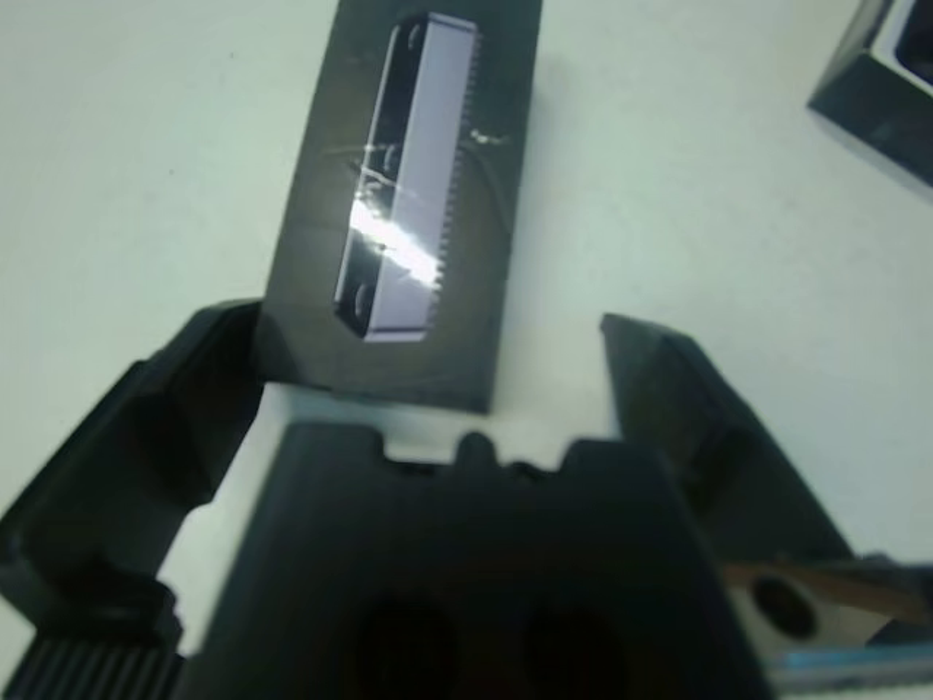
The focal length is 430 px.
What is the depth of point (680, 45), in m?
0.144
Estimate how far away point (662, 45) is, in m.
0.144
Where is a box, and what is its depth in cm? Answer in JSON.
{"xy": [384, 302], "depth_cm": 9.9}
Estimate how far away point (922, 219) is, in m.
0.130
